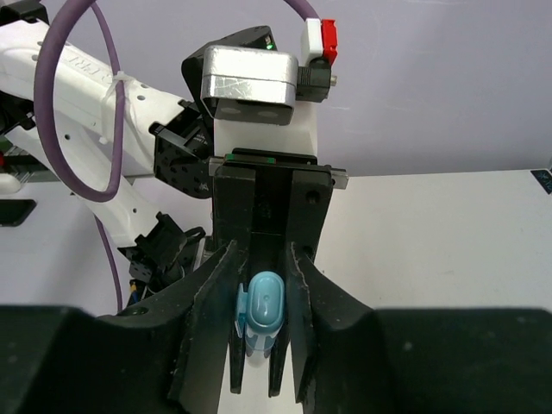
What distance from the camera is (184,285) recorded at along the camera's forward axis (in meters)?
0.094

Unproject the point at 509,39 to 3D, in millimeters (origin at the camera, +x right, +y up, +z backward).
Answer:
(401, 298, -575)

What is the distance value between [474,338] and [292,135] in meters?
0.161

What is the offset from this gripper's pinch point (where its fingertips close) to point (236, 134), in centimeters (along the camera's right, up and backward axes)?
(-1.5, 5.9, -3.7)

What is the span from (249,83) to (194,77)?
0.120m

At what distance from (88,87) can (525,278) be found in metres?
0.652

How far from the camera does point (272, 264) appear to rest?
0.223 meters

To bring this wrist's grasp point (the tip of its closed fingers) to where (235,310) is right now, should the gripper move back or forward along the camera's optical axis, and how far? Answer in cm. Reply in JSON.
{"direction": "back", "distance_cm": 2.1}

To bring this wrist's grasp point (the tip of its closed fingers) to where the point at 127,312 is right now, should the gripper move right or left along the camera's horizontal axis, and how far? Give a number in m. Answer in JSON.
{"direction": "left", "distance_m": 0.026}

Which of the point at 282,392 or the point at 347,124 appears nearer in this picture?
the point at 282,392

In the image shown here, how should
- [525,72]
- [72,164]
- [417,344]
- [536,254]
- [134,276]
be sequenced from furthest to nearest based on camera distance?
[525,72] → [536,254] → [134,276] → [72,164] → [417,344]

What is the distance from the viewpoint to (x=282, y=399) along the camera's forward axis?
0.442m

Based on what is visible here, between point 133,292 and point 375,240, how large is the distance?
0.428 meters

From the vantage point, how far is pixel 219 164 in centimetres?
18.4

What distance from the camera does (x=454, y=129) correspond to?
0.702 metres

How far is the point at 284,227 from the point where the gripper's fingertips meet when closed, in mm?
58

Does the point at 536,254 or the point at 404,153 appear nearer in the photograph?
the point at 536,254

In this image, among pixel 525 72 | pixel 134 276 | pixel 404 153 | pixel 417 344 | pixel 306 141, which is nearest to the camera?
pixel 417 344

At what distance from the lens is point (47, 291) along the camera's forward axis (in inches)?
23.52

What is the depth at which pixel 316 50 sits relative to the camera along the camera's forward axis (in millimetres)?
144

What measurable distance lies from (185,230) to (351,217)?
331 millimetres

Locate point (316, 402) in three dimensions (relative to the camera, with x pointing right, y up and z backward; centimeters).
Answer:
(0.8, -4.0, -7.0)

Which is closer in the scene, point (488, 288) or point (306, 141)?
point (306, 141)

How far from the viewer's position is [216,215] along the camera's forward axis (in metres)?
0.184

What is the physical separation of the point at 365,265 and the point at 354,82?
346 mm

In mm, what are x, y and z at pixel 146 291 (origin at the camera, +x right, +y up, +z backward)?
(-210, -128, -544)

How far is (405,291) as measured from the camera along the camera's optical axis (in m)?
0.538
